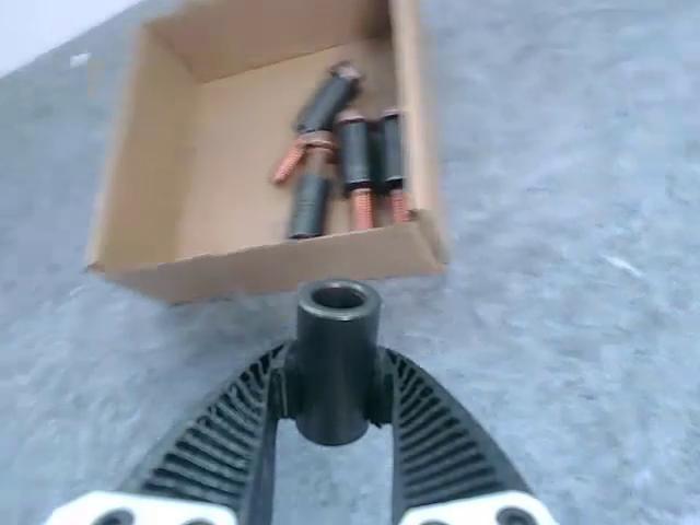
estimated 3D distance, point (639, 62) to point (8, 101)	17.5 inches
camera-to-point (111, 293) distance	10.8 inches
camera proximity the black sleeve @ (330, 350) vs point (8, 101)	The black sleeve @ (330, 350)
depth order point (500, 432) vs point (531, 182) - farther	Point (531, 182)
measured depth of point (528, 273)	7.9 inches
